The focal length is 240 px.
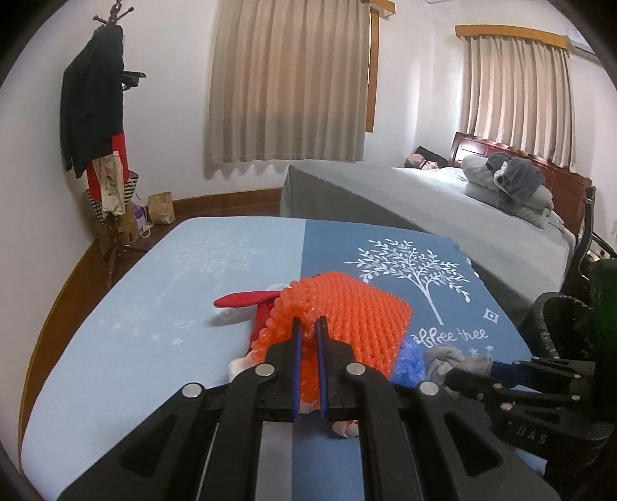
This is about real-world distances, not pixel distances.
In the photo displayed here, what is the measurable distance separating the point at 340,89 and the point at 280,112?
0.650m

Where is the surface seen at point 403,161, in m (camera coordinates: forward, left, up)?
(2.642, -1.210, 1.295)

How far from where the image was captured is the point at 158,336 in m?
0.202

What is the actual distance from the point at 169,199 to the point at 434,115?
10.539 feet

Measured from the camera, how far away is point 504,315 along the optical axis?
0.839 feet

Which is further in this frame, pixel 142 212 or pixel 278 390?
pixel 142 212

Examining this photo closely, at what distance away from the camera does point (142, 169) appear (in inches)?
59.24

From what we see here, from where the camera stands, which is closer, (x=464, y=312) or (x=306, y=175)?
(x=464, y=312)

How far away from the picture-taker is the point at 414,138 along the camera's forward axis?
2.536 meters

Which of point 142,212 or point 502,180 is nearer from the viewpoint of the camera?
point 502,180

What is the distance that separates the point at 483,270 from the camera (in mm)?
526

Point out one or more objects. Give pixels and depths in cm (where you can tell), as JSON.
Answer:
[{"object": "orange mesh sheet", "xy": [347, 320]}, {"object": "table", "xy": [127, 308], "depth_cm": 22.6}]

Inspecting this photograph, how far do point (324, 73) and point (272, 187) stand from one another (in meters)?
1.230

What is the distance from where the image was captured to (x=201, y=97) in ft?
4.681

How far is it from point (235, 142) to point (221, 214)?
24.85 inches

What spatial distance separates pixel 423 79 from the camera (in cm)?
211.3

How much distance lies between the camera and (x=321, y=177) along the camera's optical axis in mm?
1301

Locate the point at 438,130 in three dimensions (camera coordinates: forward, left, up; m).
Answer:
(2.363, -1.670, 1.717)
